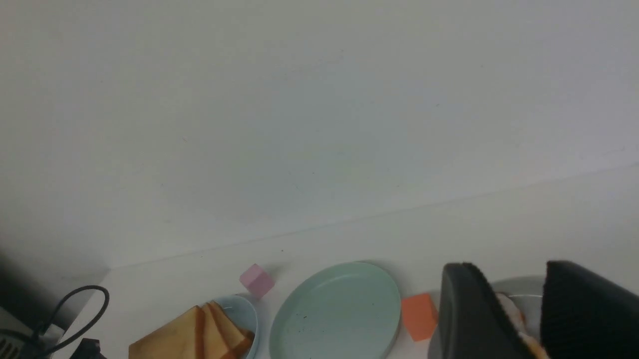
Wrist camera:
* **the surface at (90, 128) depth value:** 74.4 cm.
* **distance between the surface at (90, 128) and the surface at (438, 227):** 57.9 cm.
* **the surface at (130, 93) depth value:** 68.0 cm.
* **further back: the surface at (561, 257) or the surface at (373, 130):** The surface at (373, 130).
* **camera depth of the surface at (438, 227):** 66.9 cm.
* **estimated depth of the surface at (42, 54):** 66.3 cm.
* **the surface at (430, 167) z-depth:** 66.7 cm.
